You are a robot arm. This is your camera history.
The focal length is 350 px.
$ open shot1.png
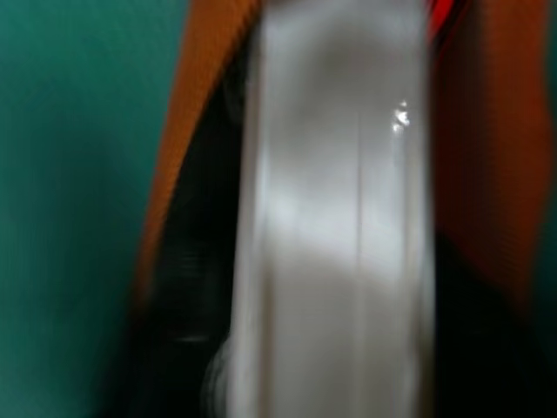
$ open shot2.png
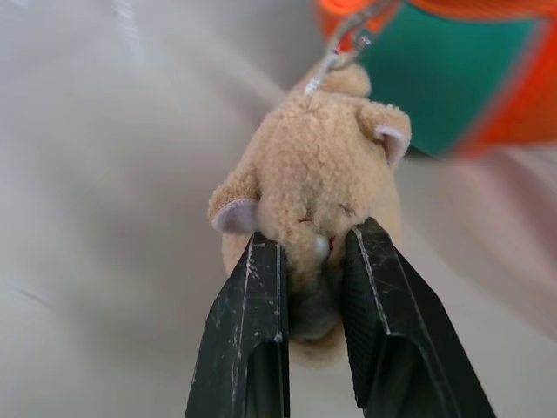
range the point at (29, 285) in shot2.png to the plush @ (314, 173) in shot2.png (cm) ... 15
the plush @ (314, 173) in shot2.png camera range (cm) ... 8
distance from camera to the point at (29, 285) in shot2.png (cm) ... 15
